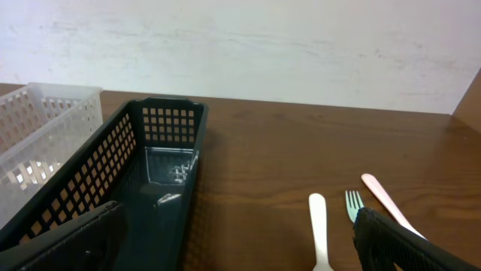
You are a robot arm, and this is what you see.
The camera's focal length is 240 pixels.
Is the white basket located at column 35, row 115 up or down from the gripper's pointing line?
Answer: down
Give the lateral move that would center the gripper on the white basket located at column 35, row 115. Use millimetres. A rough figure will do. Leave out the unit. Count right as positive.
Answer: -330
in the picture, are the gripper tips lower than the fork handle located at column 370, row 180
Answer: yes
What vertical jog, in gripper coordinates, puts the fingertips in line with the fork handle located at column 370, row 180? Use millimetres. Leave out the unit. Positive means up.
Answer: -149
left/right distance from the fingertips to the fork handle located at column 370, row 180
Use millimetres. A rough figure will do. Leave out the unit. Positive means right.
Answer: 202
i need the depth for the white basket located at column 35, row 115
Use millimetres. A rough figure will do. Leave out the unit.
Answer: 391
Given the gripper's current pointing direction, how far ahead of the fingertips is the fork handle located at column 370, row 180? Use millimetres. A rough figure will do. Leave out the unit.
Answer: 241
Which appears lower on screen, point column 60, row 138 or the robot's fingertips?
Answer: the robot's fingertips
